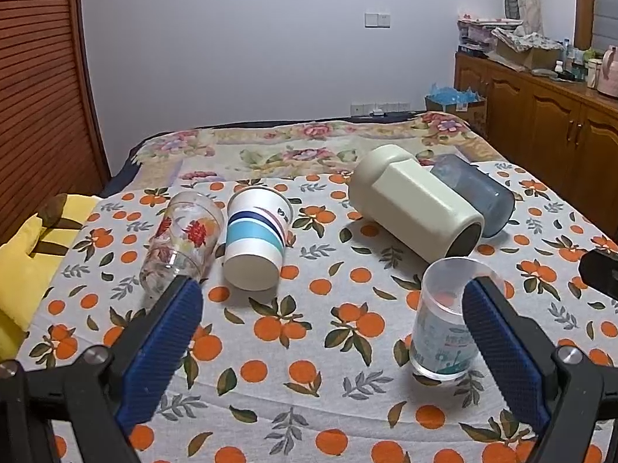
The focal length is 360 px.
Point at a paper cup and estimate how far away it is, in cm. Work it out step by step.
Location: (260, 214)
Opposite edges: (227, 232), (285, 244)
Apparent size = √((285 - 227)² + (244 - 232)²) = 59 px
Real size ≈ 5.4 cm
Depth = focal length · real size / apparent size = 360 · 5.4 / 59 = 32.9 cm
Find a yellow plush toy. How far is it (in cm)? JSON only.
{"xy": [46, 230], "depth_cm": 49.6}
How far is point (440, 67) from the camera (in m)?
2.350
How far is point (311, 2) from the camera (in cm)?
198.2
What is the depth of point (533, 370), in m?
0.066
